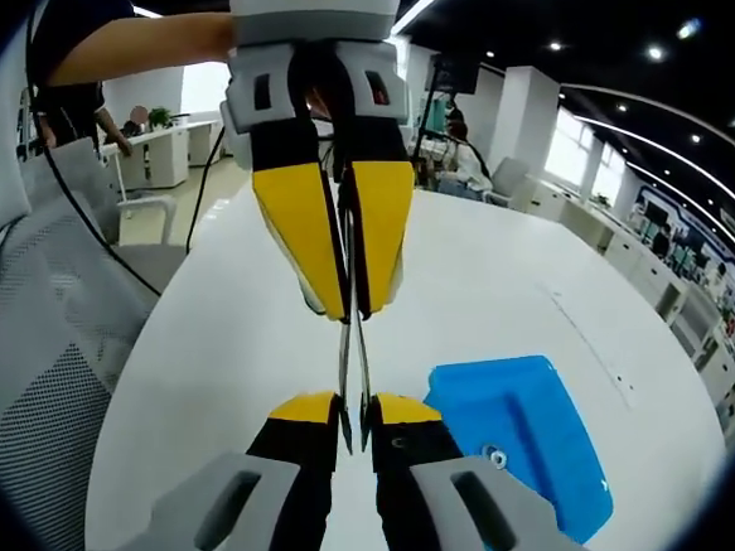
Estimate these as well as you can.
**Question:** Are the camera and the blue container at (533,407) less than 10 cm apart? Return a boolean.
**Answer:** False

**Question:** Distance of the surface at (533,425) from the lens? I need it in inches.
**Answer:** 7

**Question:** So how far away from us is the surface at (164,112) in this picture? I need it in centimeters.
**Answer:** 223

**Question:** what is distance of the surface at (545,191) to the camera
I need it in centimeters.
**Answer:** 273

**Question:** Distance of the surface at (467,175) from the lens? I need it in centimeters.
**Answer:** 220

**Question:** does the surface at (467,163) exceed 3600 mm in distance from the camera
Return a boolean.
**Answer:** False

